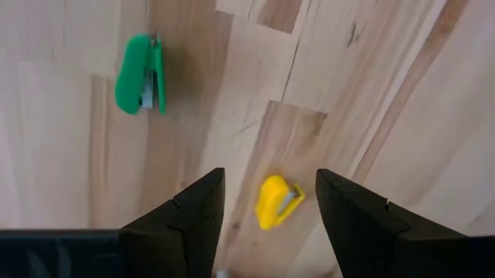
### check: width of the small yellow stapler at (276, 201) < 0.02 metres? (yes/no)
no

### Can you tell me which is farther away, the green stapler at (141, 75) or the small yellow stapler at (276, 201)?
The farther one is the small yellow stapler.

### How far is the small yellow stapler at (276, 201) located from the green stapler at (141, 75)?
My estimate is 0.117 metres.

